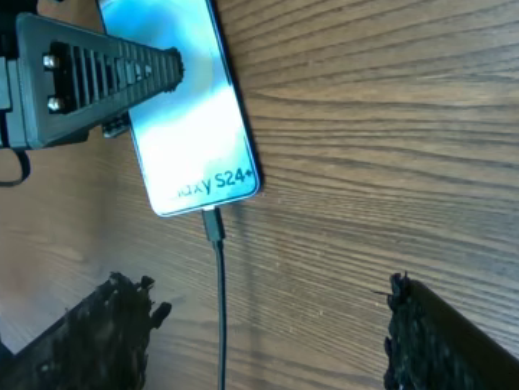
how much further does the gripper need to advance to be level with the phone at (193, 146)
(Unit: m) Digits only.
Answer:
0.201
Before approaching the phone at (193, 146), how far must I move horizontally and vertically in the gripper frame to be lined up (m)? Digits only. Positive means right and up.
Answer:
[-0.054, -0.065]
